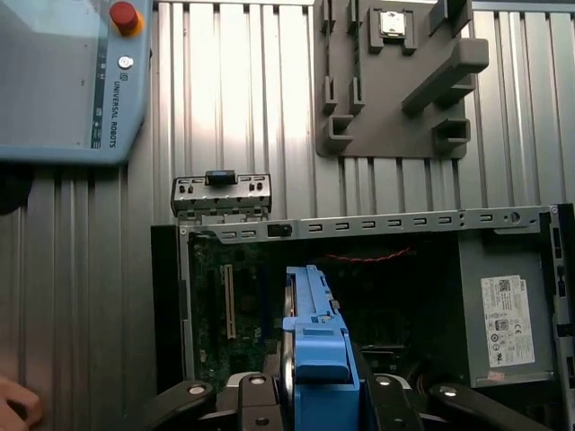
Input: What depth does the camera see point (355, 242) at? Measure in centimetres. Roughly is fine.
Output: approx. 30 centimetres
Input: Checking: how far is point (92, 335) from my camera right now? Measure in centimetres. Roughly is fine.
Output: approx. 43 centimetres
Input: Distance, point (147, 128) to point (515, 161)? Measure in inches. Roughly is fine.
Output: approx. 20 inches
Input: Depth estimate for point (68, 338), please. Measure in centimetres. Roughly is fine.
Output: approx. 43 centimetres
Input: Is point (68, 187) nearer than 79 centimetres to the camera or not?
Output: yes
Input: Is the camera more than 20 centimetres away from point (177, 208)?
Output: yes
